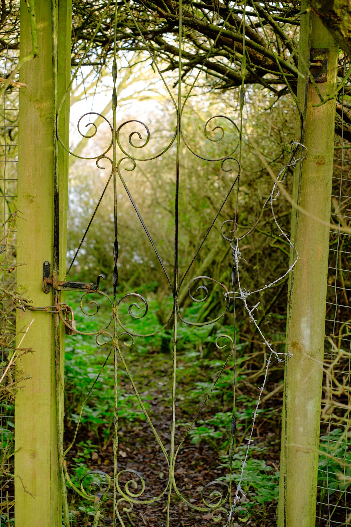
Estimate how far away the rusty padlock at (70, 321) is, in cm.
180.3
